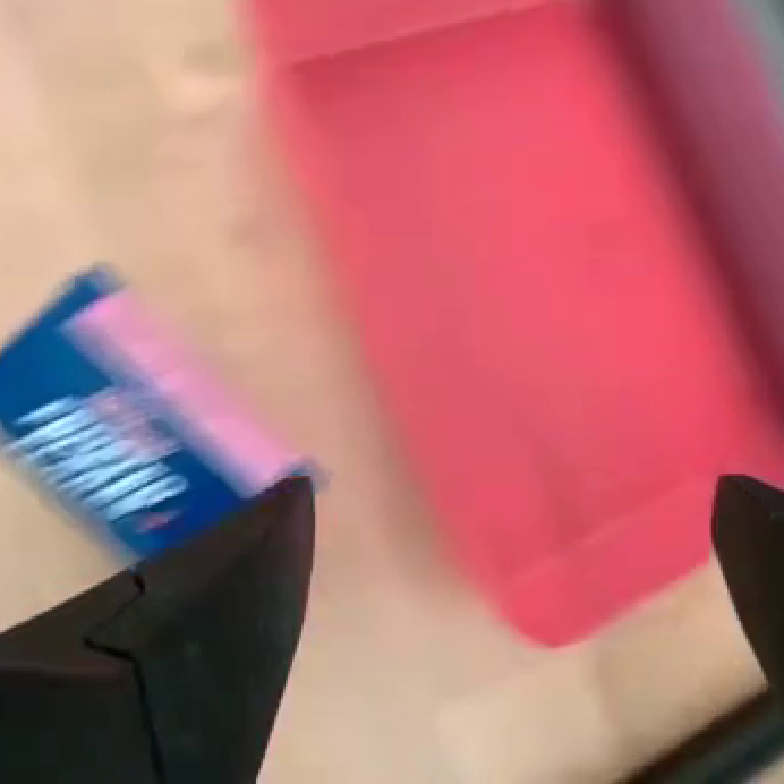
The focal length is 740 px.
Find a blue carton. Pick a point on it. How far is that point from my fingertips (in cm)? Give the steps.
Where the fingertips would meet: at (511, 507), depth ≈ 10.9 cm
Blue carton: at (121, 442), depth ≈ 25.6 cm
Forward = object depth - fingertip depth = 25.6 - 10.9 = 14.7 cm
Right of the fingertips ≈ -12.2 cm
Down from the fingertips ≈ 0.3 cm
Distance = sqrt(forward^2 + right^2 + down^2) = sqrt(14.7^2 + (-12.2)^2 + 0.3^2) = 19.1 cm
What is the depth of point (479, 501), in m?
0.301
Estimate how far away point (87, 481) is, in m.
0.253
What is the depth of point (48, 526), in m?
0.258
